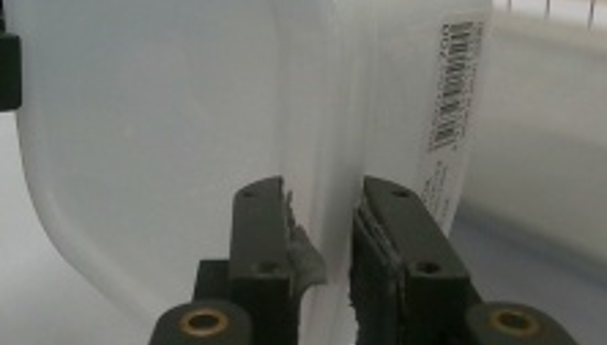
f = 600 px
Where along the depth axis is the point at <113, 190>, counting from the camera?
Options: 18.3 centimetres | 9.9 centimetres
18.3 centimetres
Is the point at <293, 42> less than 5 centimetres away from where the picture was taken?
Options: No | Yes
No
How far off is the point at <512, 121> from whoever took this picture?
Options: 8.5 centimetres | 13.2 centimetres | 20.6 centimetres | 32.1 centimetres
32.1 centimetres
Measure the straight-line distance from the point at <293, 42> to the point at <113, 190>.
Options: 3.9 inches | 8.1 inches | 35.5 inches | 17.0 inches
3.9 inches
